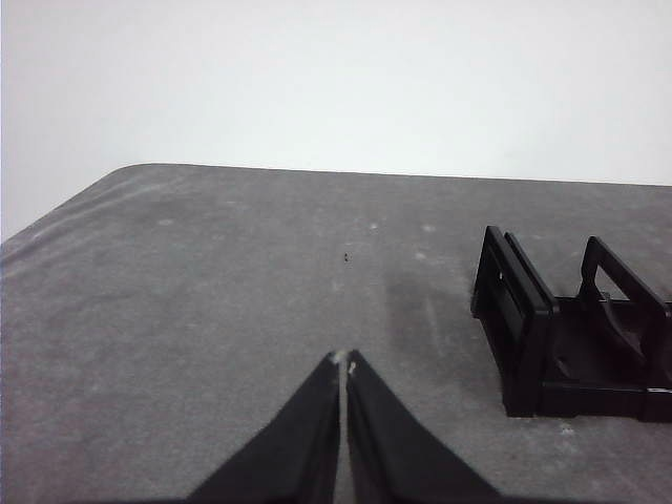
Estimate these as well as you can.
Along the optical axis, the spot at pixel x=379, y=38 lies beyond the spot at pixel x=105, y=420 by 0.354 metres.
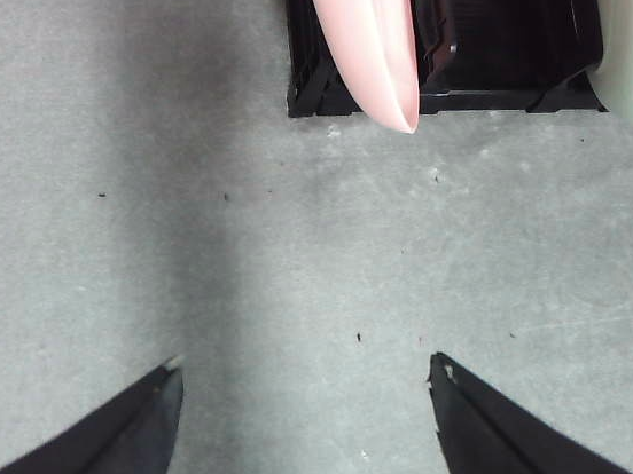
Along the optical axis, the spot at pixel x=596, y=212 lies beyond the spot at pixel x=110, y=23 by 0.067 metres.
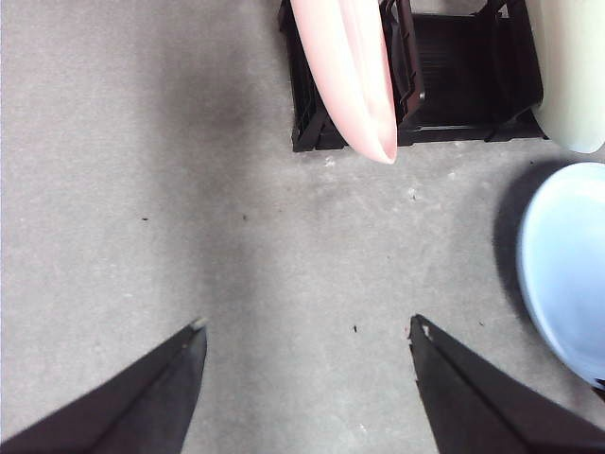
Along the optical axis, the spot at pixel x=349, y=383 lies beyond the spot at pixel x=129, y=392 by 0.248 metres.
